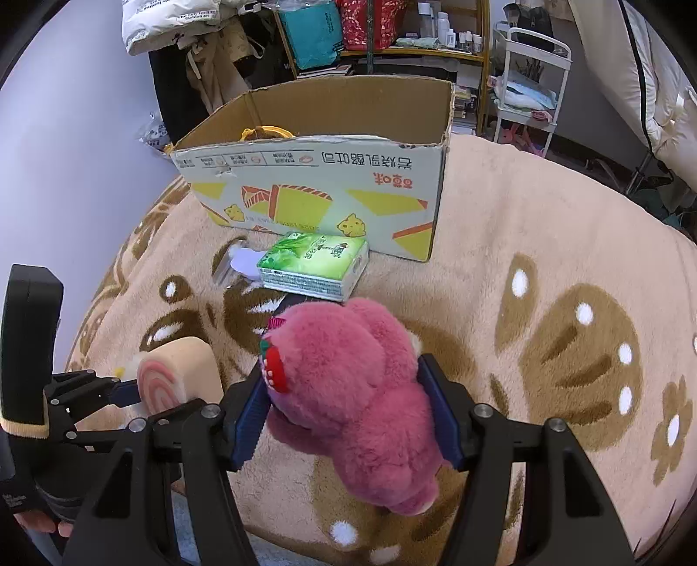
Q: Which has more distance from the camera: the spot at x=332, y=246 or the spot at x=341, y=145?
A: spot at x=332, y=246
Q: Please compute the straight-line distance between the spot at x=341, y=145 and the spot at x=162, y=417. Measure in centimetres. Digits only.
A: 19.8
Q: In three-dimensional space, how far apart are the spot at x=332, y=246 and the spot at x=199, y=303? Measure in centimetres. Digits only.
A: 15.1
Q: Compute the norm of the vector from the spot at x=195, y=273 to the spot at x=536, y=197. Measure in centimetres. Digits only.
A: 39.5
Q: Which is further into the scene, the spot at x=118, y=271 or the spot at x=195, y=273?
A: spot at x=118, y=271
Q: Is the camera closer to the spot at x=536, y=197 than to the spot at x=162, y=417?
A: No.
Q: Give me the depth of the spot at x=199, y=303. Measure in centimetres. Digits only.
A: 24.2
